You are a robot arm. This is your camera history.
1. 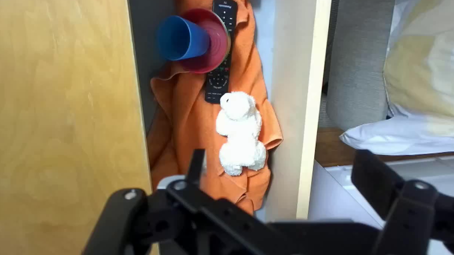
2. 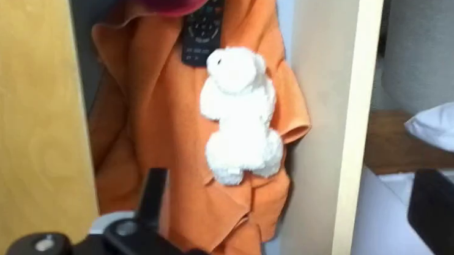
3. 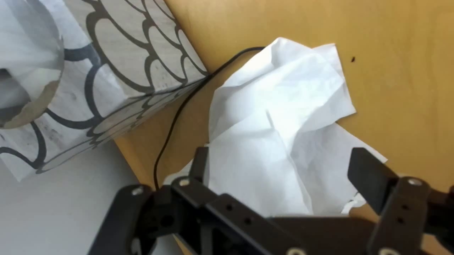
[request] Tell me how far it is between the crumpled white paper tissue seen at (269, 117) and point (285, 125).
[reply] 0.5 inches.
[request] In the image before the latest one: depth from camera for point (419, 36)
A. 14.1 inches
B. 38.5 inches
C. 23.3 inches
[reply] B.
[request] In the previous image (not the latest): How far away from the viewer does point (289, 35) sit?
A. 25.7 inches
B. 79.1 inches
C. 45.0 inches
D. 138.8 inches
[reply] A.
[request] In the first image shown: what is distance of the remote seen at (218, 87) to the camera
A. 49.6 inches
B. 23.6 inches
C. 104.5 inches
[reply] B.
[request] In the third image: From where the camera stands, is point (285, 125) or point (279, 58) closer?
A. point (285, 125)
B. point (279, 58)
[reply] A.
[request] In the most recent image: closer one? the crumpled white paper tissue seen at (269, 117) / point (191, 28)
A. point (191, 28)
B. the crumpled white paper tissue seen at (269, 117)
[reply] B.
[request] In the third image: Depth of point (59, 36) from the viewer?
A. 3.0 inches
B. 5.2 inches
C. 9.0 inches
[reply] B.
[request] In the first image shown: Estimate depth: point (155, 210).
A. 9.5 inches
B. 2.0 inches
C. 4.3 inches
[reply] C.
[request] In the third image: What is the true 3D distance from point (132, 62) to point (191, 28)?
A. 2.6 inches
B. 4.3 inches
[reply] B.
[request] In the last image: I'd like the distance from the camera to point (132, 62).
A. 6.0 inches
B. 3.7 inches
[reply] A.
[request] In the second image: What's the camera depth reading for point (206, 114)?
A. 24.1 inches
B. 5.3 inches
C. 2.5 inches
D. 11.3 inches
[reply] A.
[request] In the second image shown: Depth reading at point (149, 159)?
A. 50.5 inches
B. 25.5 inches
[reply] B.
